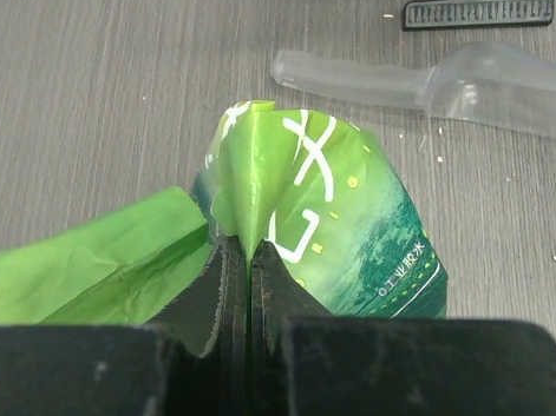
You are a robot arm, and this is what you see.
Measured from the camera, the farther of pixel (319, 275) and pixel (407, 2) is pixel (407, 2).
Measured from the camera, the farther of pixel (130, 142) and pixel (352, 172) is pixel (130, 142).
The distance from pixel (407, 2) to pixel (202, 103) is 175 millimeters.
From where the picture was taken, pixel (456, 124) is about 325 millimeters away.
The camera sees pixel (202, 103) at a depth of 364 millimeters.
